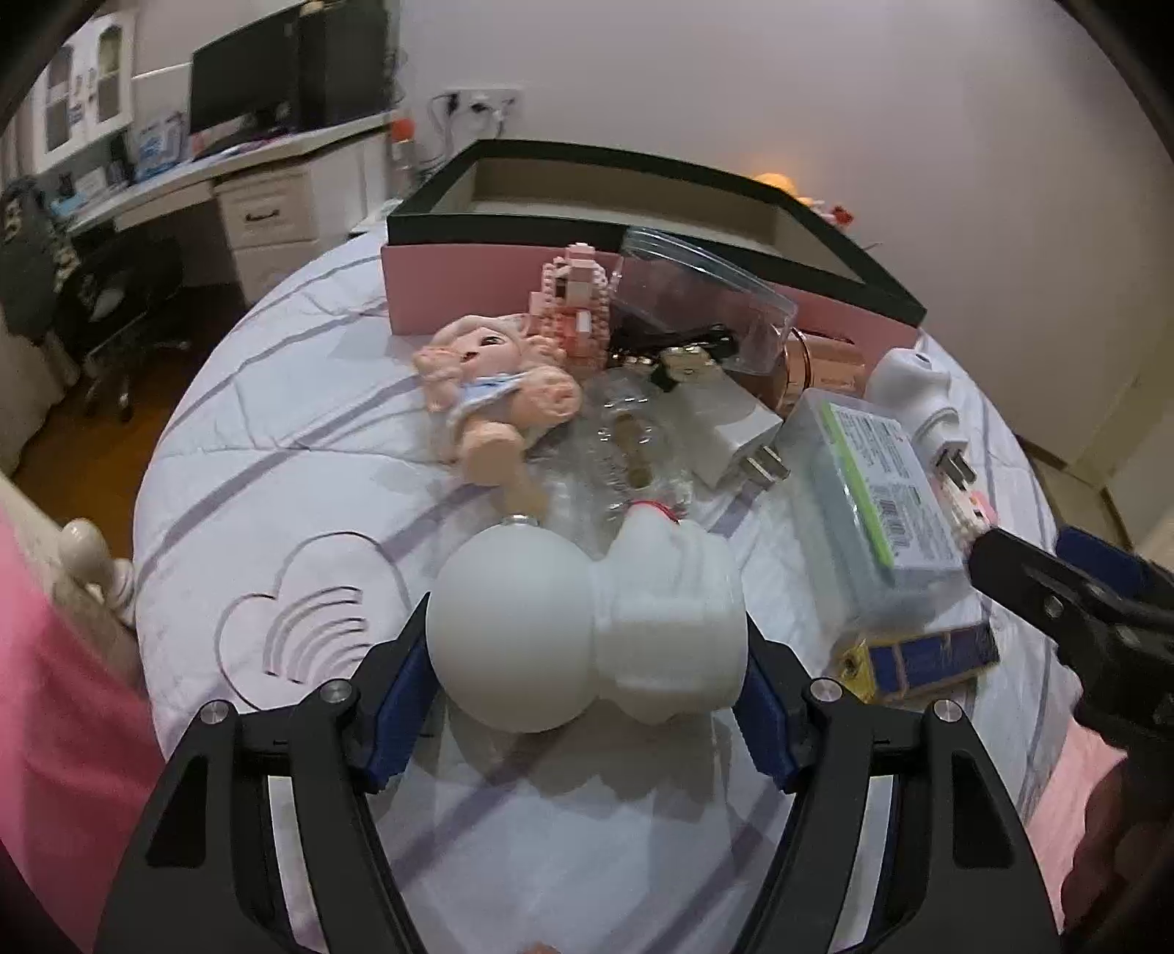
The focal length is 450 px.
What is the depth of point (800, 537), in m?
0.15
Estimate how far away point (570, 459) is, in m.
0.15
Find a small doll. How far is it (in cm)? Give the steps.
Pixel: (499, 385)
Opposite edges: (444, 433), (581, 391)
Apparent size = √((581 - 444)² + (433 - 391)²) = 143 px
Actual size ≈ 4.0 cm
Depth = focal length × actual size / apparent size = 450 × 4.0 / 143 = 12.6 cm
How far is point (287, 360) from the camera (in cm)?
17.0
